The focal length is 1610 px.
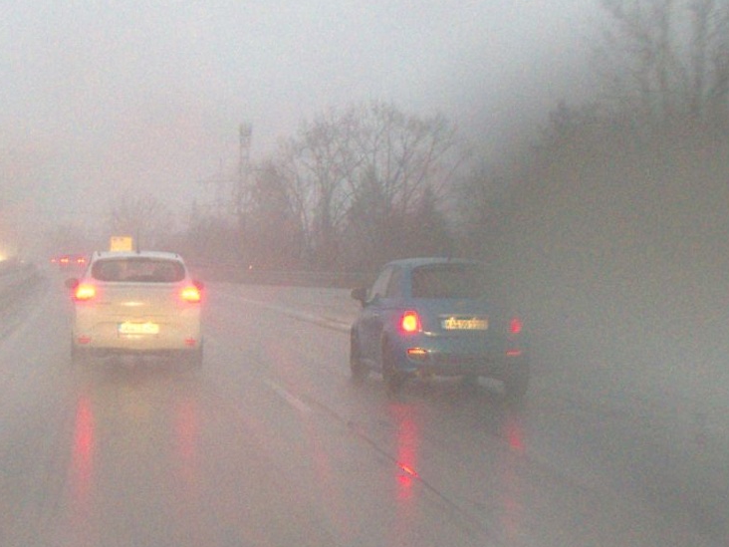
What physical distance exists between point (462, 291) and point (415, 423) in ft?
4.70

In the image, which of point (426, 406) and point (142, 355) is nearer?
point (426, 406)

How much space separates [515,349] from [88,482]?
5518 mm

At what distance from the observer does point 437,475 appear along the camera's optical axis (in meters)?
17.2

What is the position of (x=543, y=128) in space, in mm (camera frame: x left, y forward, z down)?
(-1879, 17432, -1473)

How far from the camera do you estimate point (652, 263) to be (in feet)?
57.4

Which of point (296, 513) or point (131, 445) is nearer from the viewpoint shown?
point (296, 513)

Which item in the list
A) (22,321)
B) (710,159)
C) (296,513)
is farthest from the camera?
(710,159)

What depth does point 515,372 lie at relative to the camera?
682 inches

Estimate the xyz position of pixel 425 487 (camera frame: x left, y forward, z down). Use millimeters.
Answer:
(-635, 17228, 2152)

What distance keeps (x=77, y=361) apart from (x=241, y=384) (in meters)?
2.01

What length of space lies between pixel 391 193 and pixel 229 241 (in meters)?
3.11

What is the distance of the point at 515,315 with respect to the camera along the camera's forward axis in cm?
1744

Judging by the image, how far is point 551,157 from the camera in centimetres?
1728

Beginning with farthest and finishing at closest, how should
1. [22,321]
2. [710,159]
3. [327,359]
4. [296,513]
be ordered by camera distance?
[710,159] > [22,321] > [327,359] > [296,513]

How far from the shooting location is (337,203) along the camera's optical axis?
678 inches

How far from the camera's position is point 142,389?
63.5 ft

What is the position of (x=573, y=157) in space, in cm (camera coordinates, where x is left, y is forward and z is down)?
(-218, 1735, -117)

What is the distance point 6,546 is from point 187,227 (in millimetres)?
11648

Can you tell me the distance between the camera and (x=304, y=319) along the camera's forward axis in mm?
17193

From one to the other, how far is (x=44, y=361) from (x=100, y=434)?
3.56 ft

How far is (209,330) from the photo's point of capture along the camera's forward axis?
19.7 meters

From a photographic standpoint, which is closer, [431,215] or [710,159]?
[431,215]
